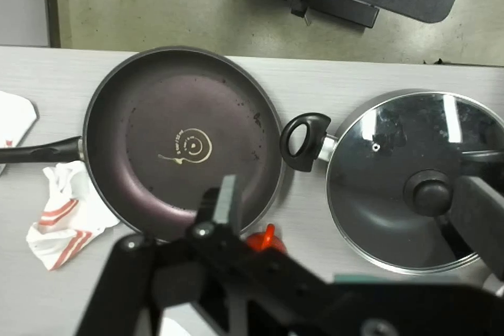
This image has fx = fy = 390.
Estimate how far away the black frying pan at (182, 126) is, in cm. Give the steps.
Actual span ≈ 25.1 cm
Edges: (105, 201), (162, 47)
Span in the image = √((162 − 105)² + (201 − 47)²) = 164 px
Depth = focal length × actual span / span in the image = 390 × 25.1 / 164 = 59.7 cm
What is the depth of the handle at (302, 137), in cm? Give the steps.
Actual span ≈ 8.1 cm
Edges: (291, 167), (311, 113)
Span in the image = √((311 − 291)² + (167 − 113)²) = 58 px
Depth = focal length × actual span / span in the image = 390 × 8.1 / 58 = 54.5 cm
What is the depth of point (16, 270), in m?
0.735
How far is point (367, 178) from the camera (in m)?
0.590
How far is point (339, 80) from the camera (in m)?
0.585
